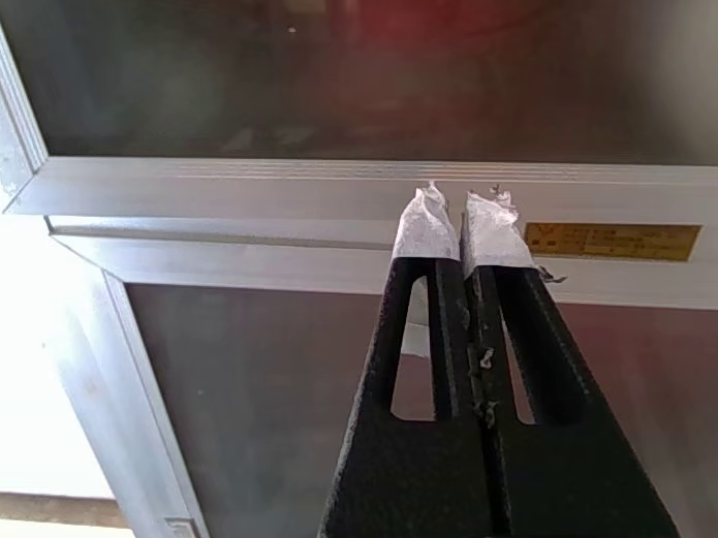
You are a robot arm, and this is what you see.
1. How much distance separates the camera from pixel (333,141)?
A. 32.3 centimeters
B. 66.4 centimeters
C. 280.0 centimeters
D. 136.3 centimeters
A. 32.3 centimeters
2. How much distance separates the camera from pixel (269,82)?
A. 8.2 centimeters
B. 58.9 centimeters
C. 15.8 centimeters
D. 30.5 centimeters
D. 30.5 centimeters
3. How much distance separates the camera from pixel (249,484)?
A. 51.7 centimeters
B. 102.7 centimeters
A. 51.7 centimeters
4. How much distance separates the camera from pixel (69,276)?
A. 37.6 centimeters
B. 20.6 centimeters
A. 37.6 centimeters
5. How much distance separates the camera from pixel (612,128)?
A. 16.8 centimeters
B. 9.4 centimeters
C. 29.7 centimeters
C. 29.7 centimeters
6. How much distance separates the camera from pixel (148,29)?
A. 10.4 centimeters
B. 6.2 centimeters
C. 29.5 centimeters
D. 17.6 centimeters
C. 29.5 centimeters
